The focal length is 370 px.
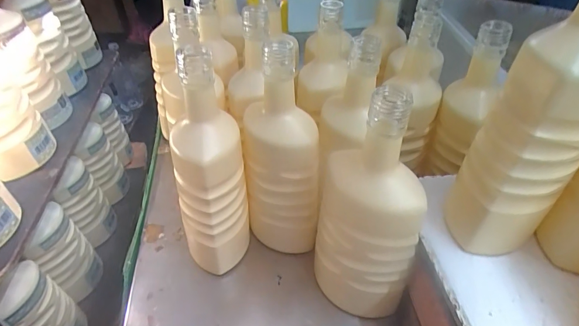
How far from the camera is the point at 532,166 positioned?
25.9cm

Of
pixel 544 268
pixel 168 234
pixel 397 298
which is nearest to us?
pixel 544 268

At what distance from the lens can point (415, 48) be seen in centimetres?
41.5

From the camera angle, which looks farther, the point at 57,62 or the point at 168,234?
the point at 57,62

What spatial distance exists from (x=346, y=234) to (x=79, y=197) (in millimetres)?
543

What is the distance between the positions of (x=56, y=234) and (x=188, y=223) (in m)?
0.32

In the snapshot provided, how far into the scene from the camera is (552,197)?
0.922 feet

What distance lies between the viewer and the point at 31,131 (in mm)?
507

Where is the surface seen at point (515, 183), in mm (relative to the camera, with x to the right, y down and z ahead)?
(168, 15, 270)

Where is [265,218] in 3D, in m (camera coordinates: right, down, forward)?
(-0.028, 0.066, 0.439)

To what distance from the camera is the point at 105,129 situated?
0.80 meters

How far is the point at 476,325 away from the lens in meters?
0.27

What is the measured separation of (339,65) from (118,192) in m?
0.59

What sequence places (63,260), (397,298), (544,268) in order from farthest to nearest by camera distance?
(63,260), (397,298), (544,268)

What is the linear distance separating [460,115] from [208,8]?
0.32 meters

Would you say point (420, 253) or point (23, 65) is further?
point (23, 65)

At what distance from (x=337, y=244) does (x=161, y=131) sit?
14.88 inches

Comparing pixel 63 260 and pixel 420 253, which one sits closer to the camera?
pixel 420 253

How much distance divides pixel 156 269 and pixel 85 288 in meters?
0.31

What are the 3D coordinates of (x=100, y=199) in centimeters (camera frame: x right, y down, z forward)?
(-37.7, 7.2, 74.5)

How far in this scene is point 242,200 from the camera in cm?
41.4

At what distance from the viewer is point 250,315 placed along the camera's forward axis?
40.9 cm

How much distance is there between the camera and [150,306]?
0.41 metres
